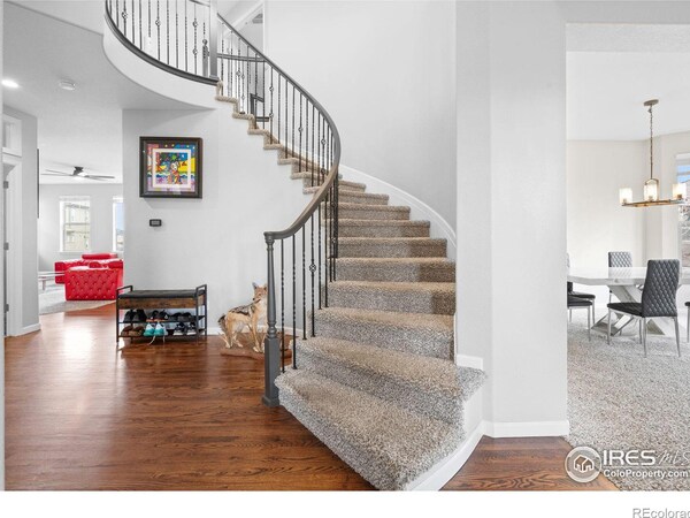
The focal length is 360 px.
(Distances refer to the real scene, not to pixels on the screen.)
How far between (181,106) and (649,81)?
553 cm

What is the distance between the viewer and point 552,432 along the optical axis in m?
2.04

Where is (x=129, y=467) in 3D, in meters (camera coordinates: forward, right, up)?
(1.70, -1.04, -1.00)

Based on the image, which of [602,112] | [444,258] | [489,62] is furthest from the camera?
[602,112]

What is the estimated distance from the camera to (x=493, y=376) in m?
2.04

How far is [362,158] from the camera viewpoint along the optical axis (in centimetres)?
482

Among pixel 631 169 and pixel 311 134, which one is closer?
pixel 311 134

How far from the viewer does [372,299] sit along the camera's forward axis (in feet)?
9.14

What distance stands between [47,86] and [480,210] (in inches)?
184

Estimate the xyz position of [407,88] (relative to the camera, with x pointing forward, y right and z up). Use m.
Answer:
(4.44, 0.77, 2.11)

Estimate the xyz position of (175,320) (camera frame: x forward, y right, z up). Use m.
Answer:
(3.96, -1.90, -0.69)

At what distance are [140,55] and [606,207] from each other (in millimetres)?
7637

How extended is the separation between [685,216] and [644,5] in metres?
6.09

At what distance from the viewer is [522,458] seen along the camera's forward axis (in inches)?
71.7

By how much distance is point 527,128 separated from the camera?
6.60ft

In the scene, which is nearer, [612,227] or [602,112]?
[602,112]

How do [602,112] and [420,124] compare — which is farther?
[602,112]

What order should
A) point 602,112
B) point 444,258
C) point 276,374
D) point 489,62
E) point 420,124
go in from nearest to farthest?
point 489,62 < point 276,374 < point 444,258 < point 420,124 < point 602,112

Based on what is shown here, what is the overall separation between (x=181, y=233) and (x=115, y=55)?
6.09ft

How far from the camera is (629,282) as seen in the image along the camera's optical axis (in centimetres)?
371

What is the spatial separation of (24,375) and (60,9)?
2.95m

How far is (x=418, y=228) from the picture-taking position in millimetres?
4004

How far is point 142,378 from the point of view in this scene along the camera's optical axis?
287cm
